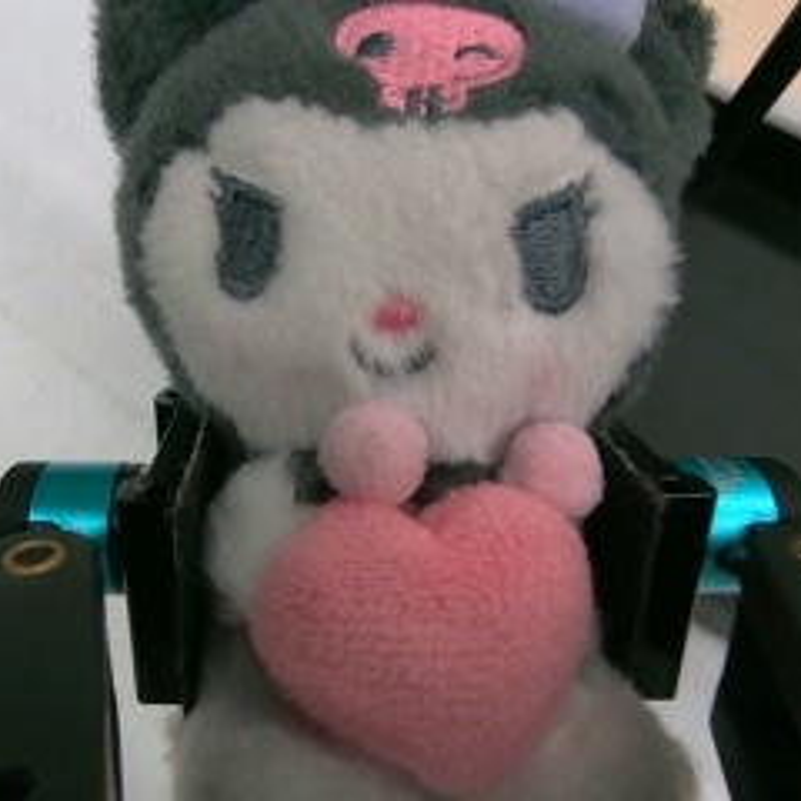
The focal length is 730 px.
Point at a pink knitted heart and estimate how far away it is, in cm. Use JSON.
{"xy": [425, 612], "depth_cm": 4.7}
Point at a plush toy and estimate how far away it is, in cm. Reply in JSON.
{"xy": [408, 158], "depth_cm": 5.4}
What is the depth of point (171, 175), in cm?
6.0
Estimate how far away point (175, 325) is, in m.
0.06
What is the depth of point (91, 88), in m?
0.31
